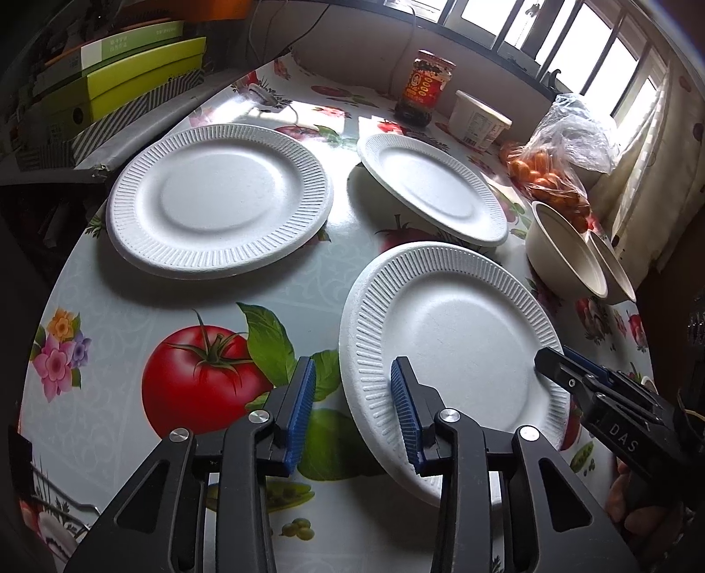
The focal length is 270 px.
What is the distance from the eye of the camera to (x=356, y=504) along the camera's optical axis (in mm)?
99

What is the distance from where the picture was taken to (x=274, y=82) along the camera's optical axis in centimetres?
32.7

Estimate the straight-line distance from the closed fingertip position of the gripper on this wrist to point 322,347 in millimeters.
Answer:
18

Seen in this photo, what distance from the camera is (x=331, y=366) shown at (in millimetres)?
135

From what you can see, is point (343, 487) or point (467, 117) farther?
point (467, 117)

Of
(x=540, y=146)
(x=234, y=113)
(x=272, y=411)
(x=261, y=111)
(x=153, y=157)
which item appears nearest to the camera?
(x=272, y=411)

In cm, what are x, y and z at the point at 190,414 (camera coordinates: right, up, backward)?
(-7.5, -5.5, -10.2)

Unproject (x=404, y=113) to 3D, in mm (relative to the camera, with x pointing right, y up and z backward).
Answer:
(89, 303, -370)

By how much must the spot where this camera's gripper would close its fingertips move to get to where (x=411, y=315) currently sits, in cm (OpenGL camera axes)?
(3.6, 2.3, -2.5)

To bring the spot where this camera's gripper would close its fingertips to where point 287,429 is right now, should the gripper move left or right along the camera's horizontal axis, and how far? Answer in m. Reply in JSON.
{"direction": "left", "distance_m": 0.018}

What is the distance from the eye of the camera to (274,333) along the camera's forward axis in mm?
136

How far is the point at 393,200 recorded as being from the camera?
22.6 cm

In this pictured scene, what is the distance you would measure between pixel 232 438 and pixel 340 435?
0.218 ft

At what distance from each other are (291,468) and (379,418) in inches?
2.15

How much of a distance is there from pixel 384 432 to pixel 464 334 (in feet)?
0.282

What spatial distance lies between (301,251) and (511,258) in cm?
20.4

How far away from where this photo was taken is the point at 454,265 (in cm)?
17.7

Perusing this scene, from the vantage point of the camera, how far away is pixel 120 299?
0.116 meters

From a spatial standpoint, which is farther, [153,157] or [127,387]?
[153,157]

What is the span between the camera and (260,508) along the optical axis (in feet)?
0.139

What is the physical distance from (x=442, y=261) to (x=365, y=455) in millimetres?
130

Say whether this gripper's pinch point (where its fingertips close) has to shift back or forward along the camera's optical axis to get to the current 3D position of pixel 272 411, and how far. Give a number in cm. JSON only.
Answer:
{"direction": "back", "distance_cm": 5.1}

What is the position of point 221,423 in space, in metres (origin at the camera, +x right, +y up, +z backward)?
(-0.059, -0.058, -0.105)

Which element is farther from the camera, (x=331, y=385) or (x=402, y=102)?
(x=402, y=102)

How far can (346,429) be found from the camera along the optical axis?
11.9 centimetres

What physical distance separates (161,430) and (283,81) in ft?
1.648

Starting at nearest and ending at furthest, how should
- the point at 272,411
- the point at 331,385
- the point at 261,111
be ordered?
the point at 272,411 < the point at 331,385 < the point at 261,111
